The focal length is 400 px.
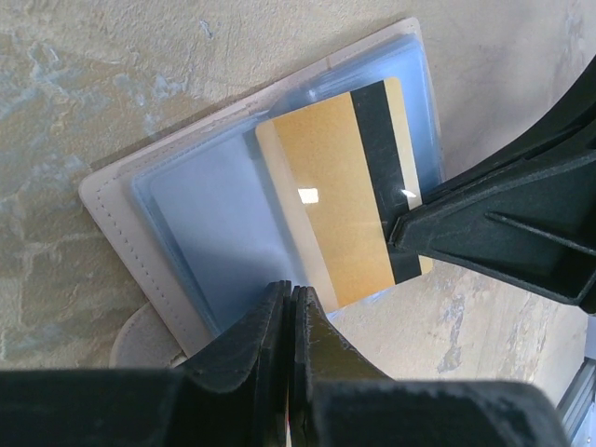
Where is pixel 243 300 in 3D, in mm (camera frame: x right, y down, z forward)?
(-20, 28, 146)

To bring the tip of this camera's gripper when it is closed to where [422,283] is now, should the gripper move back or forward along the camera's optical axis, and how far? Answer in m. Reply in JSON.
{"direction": "forward", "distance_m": 0.086}

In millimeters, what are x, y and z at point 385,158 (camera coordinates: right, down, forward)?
(33, -25, 152)

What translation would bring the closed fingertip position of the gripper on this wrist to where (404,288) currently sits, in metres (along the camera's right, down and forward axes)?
(0.062, 0.011, 0.074)

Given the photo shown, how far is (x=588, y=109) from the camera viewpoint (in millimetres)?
155

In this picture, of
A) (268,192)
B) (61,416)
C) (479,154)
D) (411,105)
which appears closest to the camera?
(61,416)

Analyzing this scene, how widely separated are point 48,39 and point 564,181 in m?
0.176

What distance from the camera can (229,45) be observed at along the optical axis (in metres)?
0.132

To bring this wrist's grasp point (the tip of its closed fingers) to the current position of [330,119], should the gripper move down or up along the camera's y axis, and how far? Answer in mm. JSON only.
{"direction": "up", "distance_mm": 62}

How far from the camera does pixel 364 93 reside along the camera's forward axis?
141 millimetres

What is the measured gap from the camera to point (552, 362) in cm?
45.3

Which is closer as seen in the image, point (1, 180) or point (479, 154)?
point (1, 180)

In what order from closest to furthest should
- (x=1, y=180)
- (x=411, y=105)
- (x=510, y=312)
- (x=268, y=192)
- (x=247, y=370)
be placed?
(x=247, y=370) → (x=1, y=180) → (x=268, y=192) → (x=411, y=105) → (x=510, y=312)

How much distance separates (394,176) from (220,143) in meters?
0.068

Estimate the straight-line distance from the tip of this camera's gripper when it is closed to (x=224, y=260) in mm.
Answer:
28

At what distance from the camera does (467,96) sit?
0.764 ft

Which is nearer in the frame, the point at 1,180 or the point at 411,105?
the point at 1,180

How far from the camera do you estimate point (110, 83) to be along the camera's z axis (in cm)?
11.1

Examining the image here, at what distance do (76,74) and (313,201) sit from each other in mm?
83

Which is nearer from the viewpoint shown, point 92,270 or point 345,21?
point 92,270

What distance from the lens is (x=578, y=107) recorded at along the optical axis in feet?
0.518

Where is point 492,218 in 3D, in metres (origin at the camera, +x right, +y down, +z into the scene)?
(0.078, -0.002, 0.157)

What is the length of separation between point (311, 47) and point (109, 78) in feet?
0.250

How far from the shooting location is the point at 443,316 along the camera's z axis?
25.8 cm

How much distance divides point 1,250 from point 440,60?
0.207 m

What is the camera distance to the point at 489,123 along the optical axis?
25.7 centimetres
